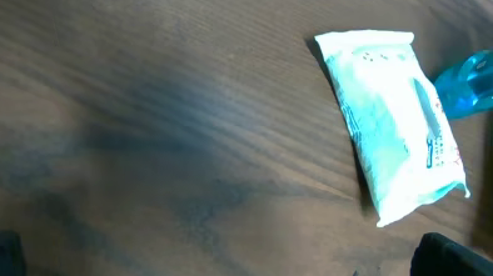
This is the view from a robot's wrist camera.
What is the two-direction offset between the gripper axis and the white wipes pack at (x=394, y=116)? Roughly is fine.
right: 10 centimeters, down: 3 centimeters
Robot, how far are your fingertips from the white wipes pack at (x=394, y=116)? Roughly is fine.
18 centimeters
